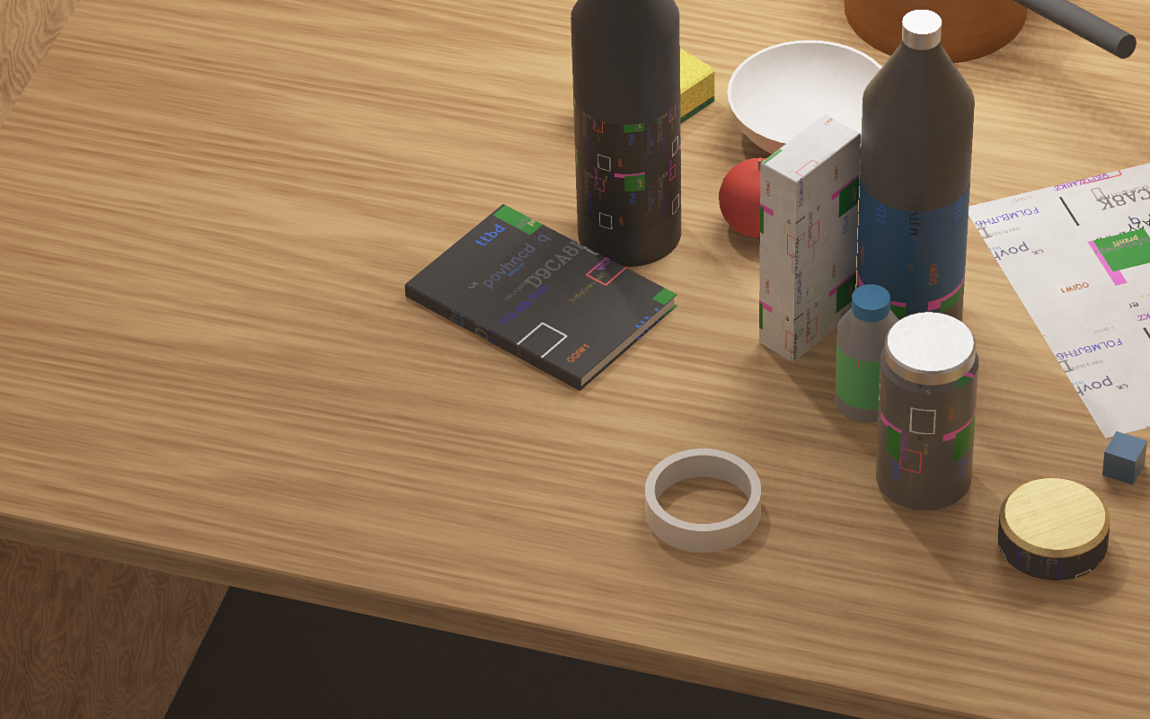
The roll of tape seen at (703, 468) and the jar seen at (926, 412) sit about 0.20 metres from each other.
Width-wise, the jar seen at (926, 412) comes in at 0.07 metres.
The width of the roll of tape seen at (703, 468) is 0.09 metres.
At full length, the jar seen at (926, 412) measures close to 0.16 metres.
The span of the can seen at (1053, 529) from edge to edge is 0.08 metres.
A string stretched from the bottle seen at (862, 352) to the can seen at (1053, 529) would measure 0.21 metres.
